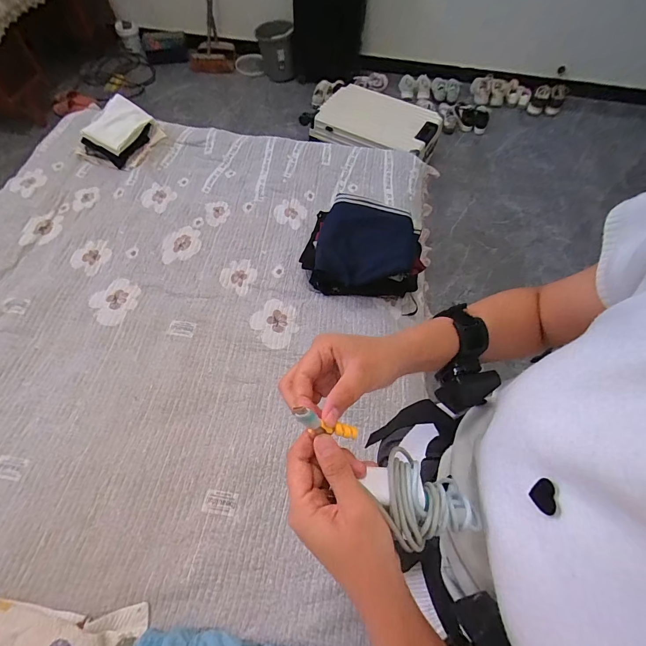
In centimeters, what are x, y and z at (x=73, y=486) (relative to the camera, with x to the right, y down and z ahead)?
(-58.6, 38.2, 83.1)

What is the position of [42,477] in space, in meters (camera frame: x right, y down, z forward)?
(-0.662, 0.364, 0.837)

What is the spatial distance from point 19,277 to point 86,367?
398 millimetres

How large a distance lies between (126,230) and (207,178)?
1.171 ft

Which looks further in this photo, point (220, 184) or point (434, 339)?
point (220, 184)

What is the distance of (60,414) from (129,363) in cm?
19.7

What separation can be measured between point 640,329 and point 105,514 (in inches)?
39.76

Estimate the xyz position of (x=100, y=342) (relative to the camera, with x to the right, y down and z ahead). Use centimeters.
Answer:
(-63.8, 5.5, 101.5)

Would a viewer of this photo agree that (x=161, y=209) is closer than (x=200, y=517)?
No

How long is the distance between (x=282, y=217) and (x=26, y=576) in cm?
114.4

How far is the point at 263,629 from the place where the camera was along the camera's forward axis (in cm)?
69.8

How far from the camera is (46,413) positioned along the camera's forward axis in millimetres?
911

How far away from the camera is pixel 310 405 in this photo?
25.7 centimetres

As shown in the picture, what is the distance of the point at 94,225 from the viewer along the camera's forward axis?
122.5cm

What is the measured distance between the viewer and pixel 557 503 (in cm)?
20.3

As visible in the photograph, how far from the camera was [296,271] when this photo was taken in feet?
3.783

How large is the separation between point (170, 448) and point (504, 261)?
5.553 feet

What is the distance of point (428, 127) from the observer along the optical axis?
1.926m

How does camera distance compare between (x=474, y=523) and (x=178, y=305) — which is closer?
(x=474, y=523)

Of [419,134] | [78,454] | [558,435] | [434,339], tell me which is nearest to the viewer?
[558,435]

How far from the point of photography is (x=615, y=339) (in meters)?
0.215

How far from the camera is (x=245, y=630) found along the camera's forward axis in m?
0.699

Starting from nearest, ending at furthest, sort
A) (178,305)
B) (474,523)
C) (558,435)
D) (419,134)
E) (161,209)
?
1. (558,435)
2. (474,523)
3. (178,305)
4. (161,209)
5. (419,134)
